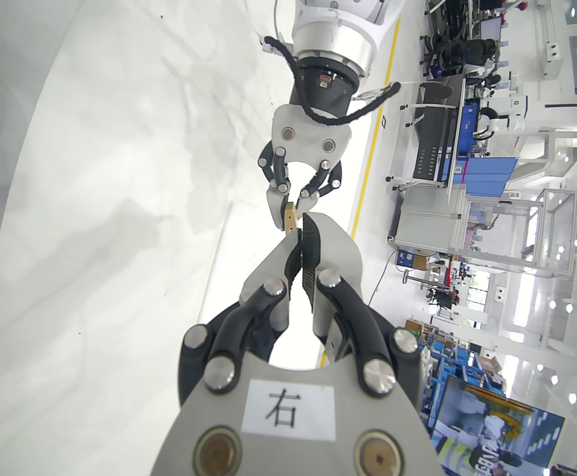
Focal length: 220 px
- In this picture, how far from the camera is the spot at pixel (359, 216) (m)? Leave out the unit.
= 2.36
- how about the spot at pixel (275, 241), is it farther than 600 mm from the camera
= no
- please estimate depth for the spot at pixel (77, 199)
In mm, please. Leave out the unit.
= 199
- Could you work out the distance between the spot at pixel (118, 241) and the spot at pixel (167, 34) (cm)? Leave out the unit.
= 25
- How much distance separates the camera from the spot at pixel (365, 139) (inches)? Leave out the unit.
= 24
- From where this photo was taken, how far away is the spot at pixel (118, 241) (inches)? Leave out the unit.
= 9
